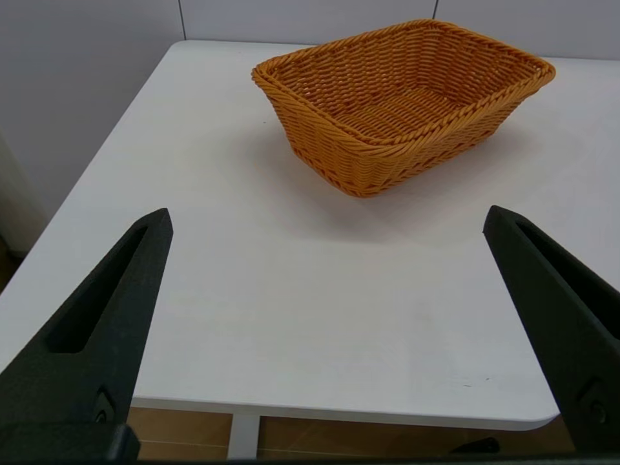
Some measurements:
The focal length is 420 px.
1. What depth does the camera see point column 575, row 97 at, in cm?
Around 58.8 cm
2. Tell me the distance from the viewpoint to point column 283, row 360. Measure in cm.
Around 28.8 cm
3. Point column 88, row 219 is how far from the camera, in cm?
Around 36.9 cm
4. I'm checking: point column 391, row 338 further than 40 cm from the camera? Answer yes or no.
No
